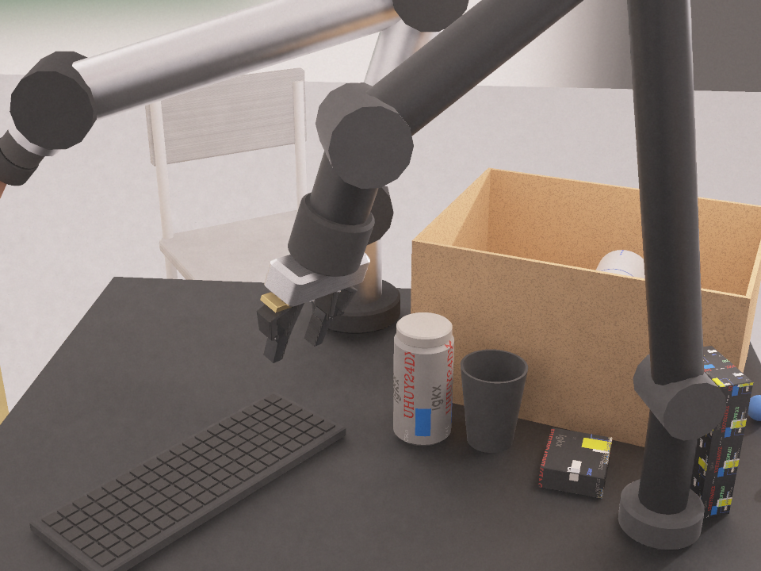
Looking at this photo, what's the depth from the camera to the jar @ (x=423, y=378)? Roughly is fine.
Approx. 120 centimetres
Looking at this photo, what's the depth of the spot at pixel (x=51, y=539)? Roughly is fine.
Approx. 107 centimetres
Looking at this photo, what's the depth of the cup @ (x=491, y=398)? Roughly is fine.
Approx. 119 centimetres
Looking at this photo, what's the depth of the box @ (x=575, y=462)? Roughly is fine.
Approx. 117 centimetres
